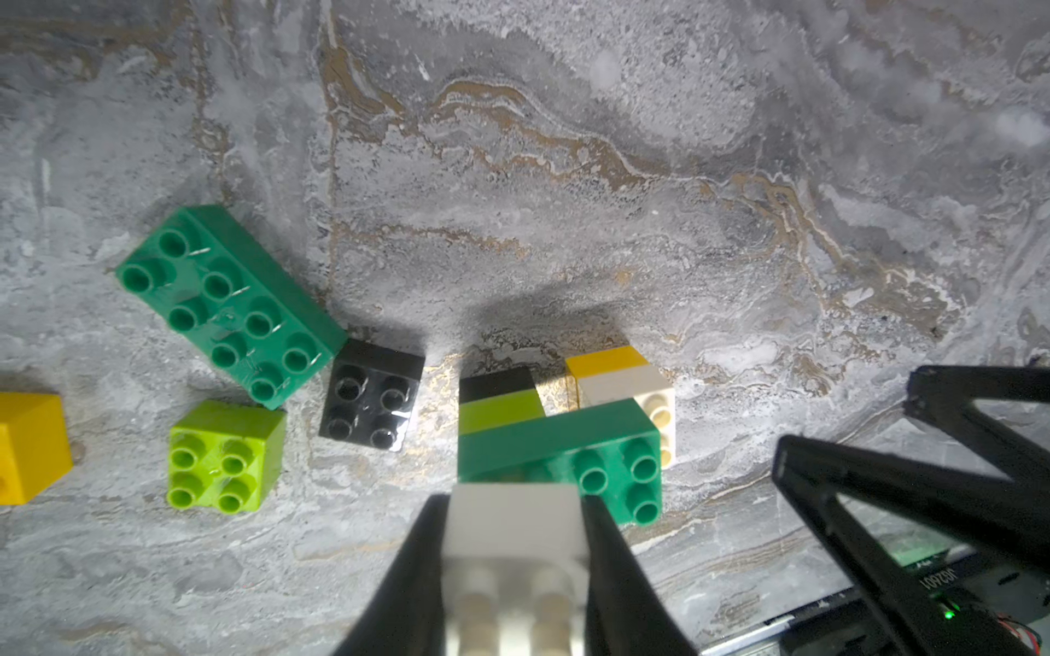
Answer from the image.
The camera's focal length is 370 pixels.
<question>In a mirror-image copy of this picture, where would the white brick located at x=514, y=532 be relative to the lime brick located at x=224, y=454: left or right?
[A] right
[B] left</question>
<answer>[B]</answer>
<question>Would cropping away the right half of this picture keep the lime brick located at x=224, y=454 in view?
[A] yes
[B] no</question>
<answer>[A]</answer>
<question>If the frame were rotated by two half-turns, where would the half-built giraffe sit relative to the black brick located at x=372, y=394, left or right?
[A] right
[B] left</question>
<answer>[A]</answer>
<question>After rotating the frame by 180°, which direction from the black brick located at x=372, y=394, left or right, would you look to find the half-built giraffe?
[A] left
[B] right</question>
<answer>[A]</answer>
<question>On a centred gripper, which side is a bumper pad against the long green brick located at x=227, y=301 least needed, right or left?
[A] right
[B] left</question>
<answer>[A]</answer>
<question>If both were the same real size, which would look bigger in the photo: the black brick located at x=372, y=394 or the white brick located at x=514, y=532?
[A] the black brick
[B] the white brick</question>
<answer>[B]</answer>
